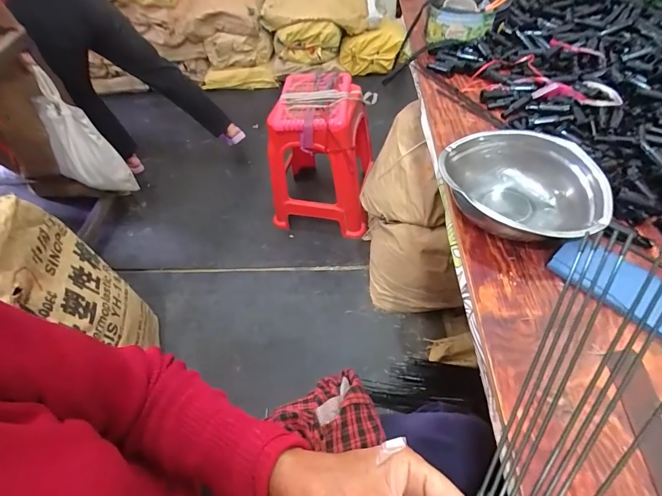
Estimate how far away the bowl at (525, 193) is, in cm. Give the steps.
Opposite edges: (444, 181), (609, 182)
Real size: about 23.3 cm
Size in the image = sqrt((609 - 444)^2 + (182 - 181)^2) = 165 px
Focal length: about 360 px
Depth = focal length * real size / size in the image = 360 * 23.3 / 165 = 50.8 cm
